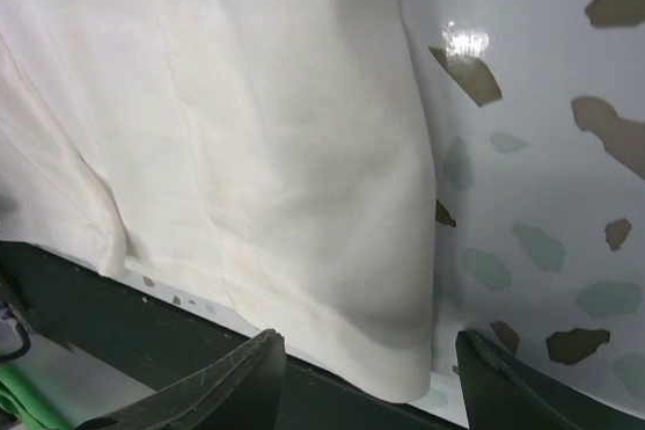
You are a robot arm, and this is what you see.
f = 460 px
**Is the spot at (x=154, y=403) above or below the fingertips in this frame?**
below

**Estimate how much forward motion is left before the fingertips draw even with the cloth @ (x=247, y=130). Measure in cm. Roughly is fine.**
3 cm

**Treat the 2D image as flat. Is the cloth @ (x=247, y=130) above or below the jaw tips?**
above

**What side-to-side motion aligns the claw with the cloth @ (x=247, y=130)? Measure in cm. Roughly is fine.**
3 cm left

